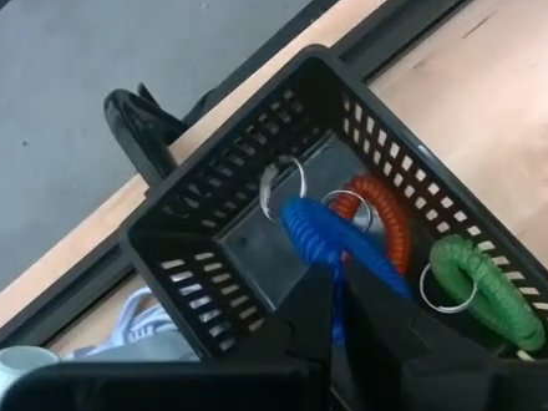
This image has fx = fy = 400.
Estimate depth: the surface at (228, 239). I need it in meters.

0.21 m.

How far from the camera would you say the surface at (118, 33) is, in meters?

1.28 m.

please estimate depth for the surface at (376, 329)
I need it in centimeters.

7 cm.

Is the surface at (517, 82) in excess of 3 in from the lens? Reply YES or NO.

YES.

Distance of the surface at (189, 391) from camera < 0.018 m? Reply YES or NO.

NO.

